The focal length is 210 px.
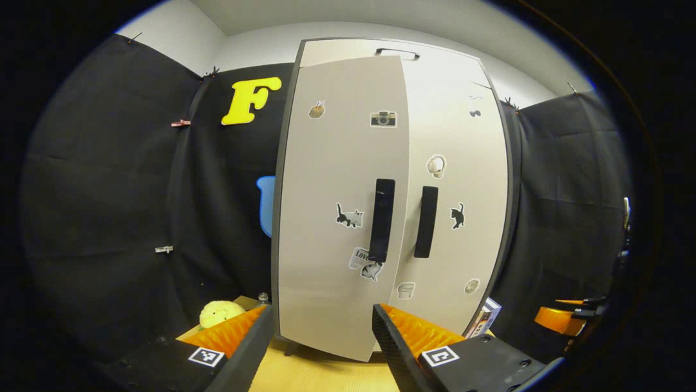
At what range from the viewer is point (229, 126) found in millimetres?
815

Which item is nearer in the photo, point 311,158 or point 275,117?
point 311,158

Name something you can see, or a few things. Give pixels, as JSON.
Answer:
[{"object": "flat pale shoe cabinet", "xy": [459, 171]}]

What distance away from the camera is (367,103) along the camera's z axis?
0.323 meters

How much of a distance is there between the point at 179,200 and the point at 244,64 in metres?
0.939

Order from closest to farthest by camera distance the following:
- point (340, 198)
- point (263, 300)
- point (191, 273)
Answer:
1. point (340, 198)
2. point (263, 300)
3. point (191, 273)

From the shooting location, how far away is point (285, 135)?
0.380m

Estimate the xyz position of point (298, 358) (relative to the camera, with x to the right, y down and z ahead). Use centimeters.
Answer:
(-12.9, 54.2, 41.2)

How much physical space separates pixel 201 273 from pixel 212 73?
1.309 m

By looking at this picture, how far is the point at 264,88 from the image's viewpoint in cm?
82.3

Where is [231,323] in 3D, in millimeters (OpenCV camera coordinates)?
(-71, 91, 90)

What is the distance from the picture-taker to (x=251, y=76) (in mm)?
829

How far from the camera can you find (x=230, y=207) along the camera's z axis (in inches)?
31.06

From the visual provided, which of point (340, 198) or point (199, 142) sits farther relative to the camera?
point (199, 142)

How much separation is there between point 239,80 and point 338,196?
1027mm

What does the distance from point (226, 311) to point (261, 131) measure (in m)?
0.820

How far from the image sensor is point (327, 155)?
34.5cm

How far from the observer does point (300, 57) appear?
385mm
